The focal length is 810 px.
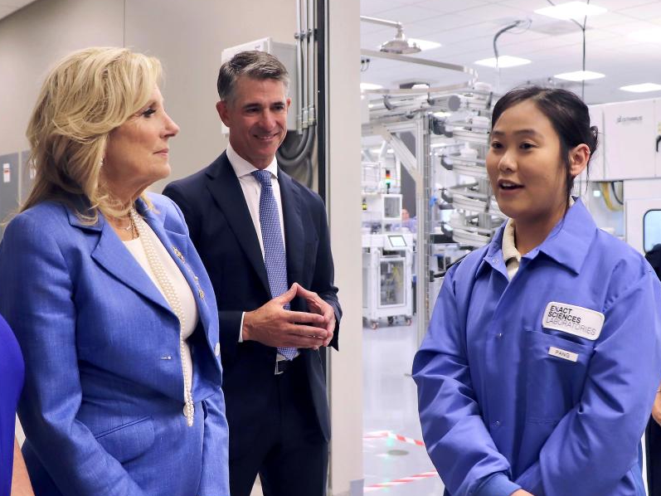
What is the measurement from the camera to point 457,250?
665cm

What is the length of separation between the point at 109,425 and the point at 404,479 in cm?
322

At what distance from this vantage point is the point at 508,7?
8.60 meters

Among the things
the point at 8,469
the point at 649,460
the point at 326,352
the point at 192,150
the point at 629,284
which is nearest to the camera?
the point at 8,469

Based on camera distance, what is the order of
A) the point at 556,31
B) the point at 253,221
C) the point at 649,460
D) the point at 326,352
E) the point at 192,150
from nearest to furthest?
the point at 253,221, the point at 649,460, the point at 326,352, the point at 192,150, the point at 556,31

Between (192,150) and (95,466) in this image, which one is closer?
(95,466)

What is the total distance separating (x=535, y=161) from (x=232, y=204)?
83 cm

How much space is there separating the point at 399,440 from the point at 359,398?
57.0 inches

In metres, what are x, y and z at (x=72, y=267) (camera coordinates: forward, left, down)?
(1.33, 0.43, 0.03)

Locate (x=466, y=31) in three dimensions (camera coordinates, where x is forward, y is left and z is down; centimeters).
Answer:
(969, -163, -259)

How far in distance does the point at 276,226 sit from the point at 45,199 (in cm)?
78

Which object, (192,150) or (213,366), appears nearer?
(213,366)

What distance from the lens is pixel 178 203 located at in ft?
6.70

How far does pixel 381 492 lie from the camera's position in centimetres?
411

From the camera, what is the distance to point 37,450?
1.31m

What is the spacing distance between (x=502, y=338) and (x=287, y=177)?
949mm

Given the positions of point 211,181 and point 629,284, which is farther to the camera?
point 211,181

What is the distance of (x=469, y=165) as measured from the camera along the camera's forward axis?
21.5 feet

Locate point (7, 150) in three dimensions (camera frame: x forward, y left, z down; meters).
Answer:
(6.91, 2.81, -0.85)

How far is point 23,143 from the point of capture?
262 inches

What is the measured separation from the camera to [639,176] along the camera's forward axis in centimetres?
744

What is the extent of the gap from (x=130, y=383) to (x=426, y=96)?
543 centimetres

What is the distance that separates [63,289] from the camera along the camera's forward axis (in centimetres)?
130
